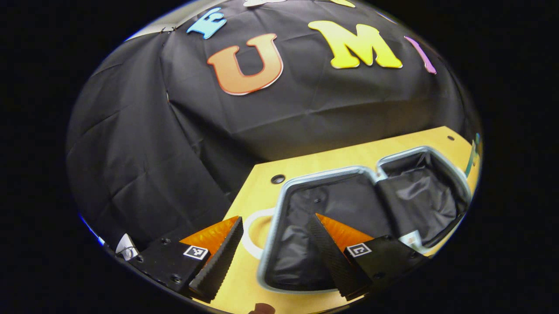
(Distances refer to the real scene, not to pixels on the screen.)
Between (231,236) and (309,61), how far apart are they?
53.8 cm

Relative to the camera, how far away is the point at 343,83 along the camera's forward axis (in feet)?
1.220

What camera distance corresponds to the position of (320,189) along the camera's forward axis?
0.288 metres

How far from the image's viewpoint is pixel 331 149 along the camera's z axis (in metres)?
0.511

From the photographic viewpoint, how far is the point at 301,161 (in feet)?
1.683

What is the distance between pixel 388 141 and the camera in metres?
0.421

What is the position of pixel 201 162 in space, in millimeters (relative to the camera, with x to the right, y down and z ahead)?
(-338, 21, 538)

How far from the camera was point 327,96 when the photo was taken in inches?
16.10

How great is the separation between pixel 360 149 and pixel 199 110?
65.2 cm

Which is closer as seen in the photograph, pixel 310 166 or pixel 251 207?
pixel 251 207

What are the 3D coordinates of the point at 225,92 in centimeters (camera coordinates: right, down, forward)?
(-20.7, -29.3, 45.1)

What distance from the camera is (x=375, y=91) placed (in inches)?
13.90

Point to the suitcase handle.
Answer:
(251,231)

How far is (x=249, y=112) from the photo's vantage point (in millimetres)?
485

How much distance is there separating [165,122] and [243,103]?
353 millimetres

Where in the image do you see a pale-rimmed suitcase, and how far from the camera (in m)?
(349,205), 0.223 m

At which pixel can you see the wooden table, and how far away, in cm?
(262, 196), 39.3 cm

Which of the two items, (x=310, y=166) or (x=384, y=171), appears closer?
(x=384, y=171)

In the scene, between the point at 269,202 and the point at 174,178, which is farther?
the point at 174,178

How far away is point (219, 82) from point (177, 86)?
0.211 metres
